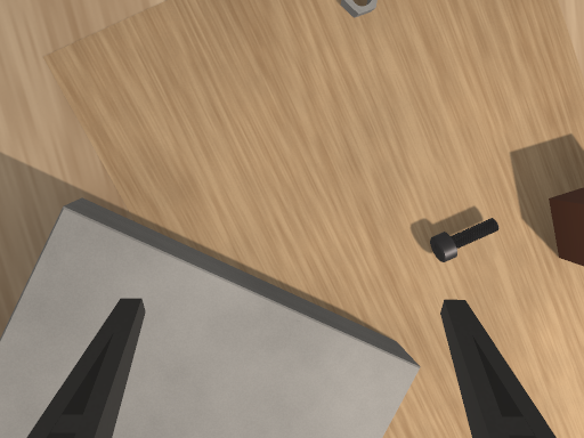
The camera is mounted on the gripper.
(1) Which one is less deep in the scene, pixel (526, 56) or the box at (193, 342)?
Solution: the box at (193, 342)
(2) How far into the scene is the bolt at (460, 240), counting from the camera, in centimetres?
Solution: approx. 27.2 cm
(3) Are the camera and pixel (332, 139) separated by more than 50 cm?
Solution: no
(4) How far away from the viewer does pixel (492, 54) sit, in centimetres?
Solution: approx. 27.0 cm
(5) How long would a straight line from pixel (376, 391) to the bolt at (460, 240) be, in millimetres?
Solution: approx. 91 mm
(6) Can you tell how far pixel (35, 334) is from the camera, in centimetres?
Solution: approx. 22.0 cm
